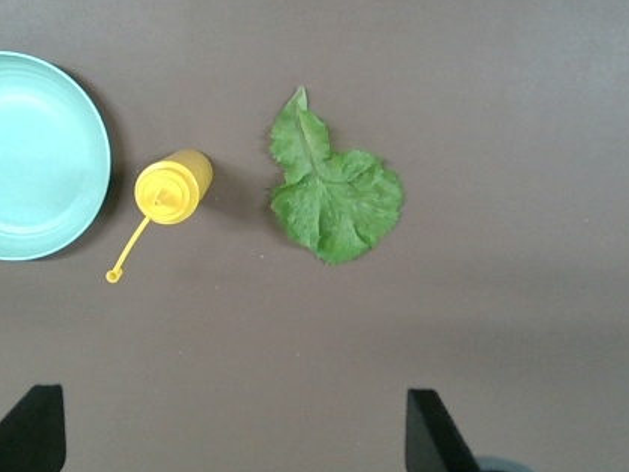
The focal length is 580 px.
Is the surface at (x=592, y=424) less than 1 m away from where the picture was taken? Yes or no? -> Yes.
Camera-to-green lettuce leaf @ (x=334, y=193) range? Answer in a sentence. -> From the lens, the green lettuce leaf @ (x=334, y=193) is about 0.561 m away.
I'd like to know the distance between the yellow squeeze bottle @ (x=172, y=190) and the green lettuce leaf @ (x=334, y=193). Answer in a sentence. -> The estimated distance from the green lettuce leaf @ (x=334, y=193) to the yellow squeeze bottle @ (x=172, y=190) is 0.191 m.
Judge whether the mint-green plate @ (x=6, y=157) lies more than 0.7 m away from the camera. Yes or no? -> No.
